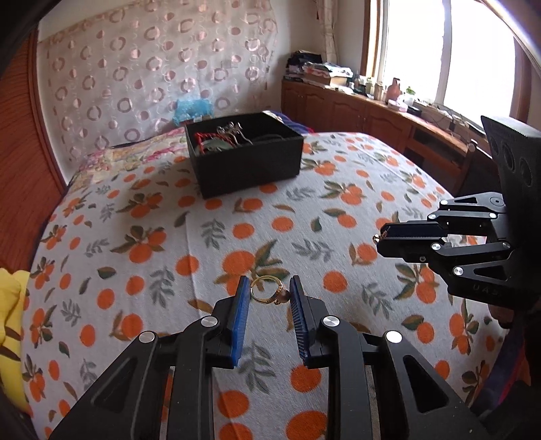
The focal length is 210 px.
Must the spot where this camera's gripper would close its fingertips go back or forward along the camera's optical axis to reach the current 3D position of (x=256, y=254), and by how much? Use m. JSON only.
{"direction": "forward", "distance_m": 0.050}

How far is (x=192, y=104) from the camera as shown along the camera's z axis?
162.6 centimetres

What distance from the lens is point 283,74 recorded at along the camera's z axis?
1798 mm

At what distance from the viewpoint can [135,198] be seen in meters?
0.23

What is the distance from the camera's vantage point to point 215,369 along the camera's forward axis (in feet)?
0.37

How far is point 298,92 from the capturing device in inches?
68.32

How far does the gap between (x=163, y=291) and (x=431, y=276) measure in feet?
0.84

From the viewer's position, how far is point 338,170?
11.23 inches

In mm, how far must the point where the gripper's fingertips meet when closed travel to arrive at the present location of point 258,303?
28

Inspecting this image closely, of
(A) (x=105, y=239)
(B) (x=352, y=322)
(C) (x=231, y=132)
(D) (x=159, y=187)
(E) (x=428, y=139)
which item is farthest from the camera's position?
(E) (x=428, y=139)

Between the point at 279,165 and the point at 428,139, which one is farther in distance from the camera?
the point at 428,139

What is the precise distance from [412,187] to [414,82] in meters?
1.73

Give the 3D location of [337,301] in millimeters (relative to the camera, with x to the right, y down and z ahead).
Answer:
(52, 56, 150)

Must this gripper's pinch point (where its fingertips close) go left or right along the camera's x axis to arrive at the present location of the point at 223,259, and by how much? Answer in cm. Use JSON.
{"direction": "left", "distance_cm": 4.0}

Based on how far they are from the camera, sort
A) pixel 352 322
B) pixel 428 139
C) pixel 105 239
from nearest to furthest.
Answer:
pixel 352 322, pixel 105 239, pixel 428 139

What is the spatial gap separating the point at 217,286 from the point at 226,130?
0.755 ft

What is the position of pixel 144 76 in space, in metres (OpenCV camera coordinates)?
(-1.110, -1.362, 1.209)

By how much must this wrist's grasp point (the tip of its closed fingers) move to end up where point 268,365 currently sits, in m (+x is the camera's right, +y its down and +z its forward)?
(0.000, 0.054, -0.014)

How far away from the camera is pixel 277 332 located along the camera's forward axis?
133 mm

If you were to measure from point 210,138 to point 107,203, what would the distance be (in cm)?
17.3

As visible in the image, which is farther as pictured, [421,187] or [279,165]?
[421,187]

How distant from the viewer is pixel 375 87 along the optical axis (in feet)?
4.05

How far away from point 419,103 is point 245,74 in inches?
63.41

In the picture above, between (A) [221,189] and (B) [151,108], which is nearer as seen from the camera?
(A) [221,189]

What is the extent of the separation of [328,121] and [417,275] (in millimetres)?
1755

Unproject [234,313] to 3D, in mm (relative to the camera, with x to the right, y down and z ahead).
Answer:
(-16, 37, 86)

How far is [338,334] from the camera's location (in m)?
0.07
